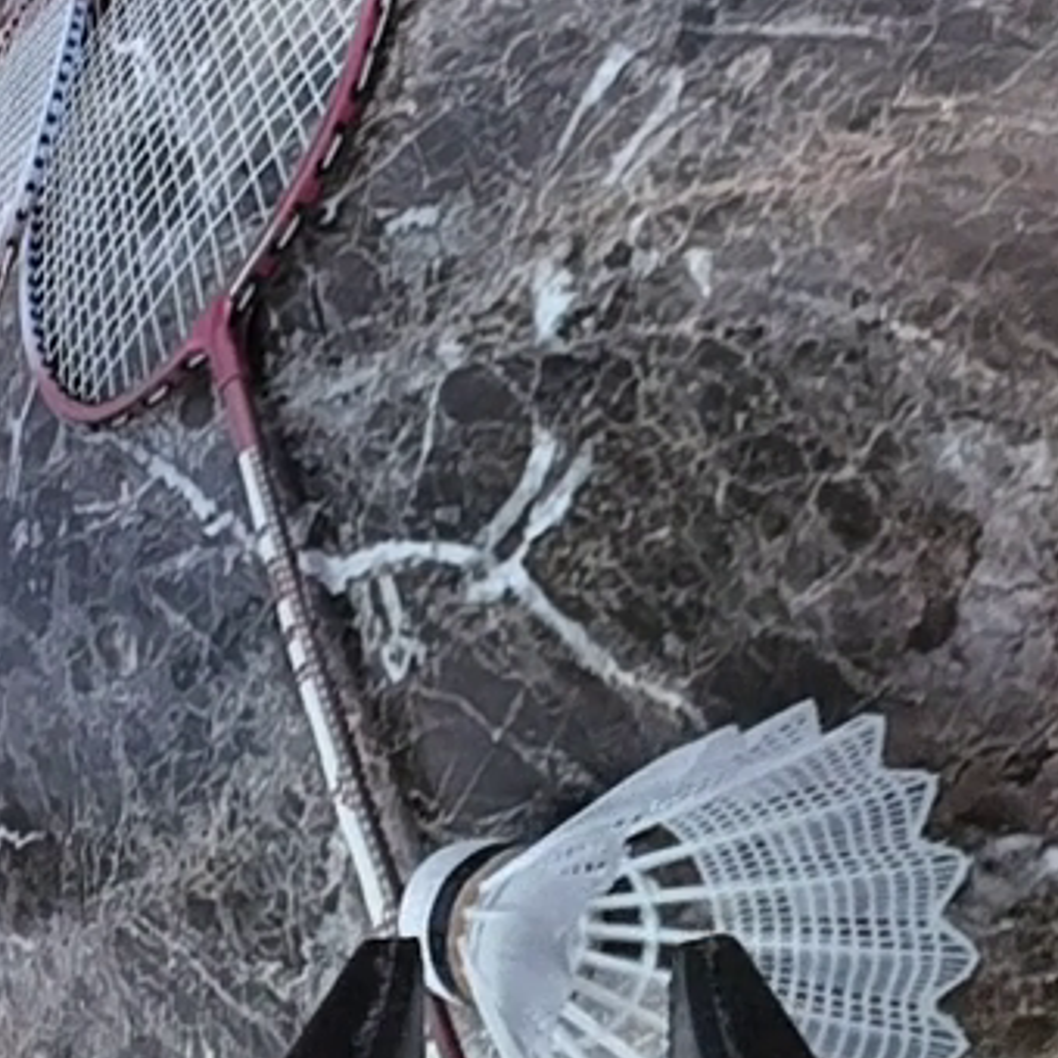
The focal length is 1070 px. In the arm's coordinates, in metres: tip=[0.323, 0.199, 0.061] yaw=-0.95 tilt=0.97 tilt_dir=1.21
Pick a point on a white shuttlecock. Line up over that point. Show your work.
White shuttlecock: pixel (776, 835)
Spot straight below the gripper: (791, 917)
Offset right in the picture ≈ -0.001 m
Offset up in the picture ≈ 0.012 m
Picture right, in the arm's axes = (cos(yaw), sin(yaw)) = (cos(-0.95), sin(-0.95)) = (0.582, -0.813)
Picture up, in the arm's axes = (-sin(yaw), cos(yaw)) = (0.813, 0.582)
Move = offset right * picture right + offset up * picture up = -0.001 * (0.582, -0.813) + 0.012 * (0.813, 0.582) = (0.009, 0.008) m
New position = tip + move = (0.323, 0.199) + (0.009, 0.008) = (0.332, 0.207) m
Distance to move = sqrt(0.009^2 + 0.008^2) = 0.012 m
Lined up to begin with (within 0.02 m)? 0.012 < 0.02, so yes
